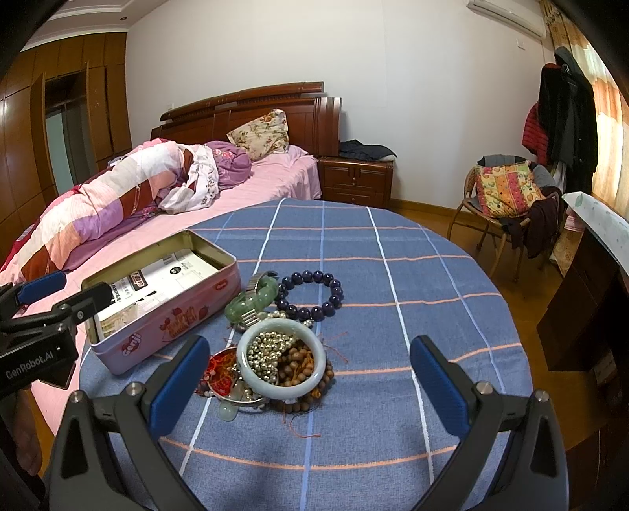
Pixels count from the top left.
> I'd like to know the distance between the surface at <335, 359> and the surface at <136, 209>. A rough figure will do. Spell it out.
one hundred one centimetres
> depth from camera for the surface at <181, 181>
A rough figure will do. Spell it out.
one hundred one centimetres
> how far away is the surface at <270, 376> from the surface at <238, 171>
A rough figure will do. Spell it out.
one hundred twenty-one centimetres
> Tell me whether the surface at <270, 376> is closer to the camera than the surface at <276, 172>. Yes or no?
yes
> Please report the distance between the lens and the surface at <136, 209>. A rough figure will do. Spell it out.
eighty-one centimetres
> what depth is the surface at <335, 359> at
A rough figure will do. Spell it out.
twenty-two centimetres
> Ranking the surface at <238, 171> and the surface at <350, 249> by distance from the camera, which comes out farther?
the surface at <238, 171>
> What is the true 3D distance from the surface at <276, 172> to the surface at <350, 249>? A rough figure will do. Spell it out.
one hundred fifteen centimetres
